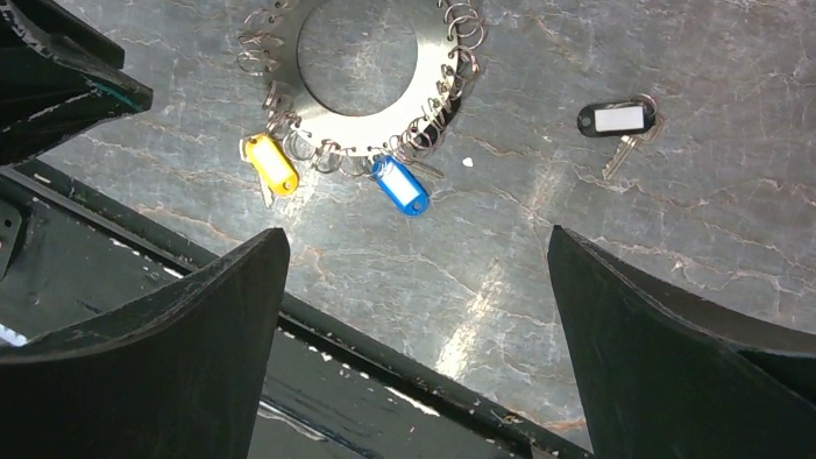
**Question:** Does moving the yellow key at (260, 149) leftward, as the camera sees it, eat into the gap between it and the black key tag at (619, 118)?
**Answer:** No.

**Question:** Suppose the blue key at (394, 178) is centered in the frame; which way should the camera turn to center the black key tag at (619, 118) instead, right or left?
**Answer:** Right.

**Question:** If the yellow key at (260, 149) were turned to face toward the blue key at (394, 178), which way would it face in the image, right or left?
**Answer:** Right.

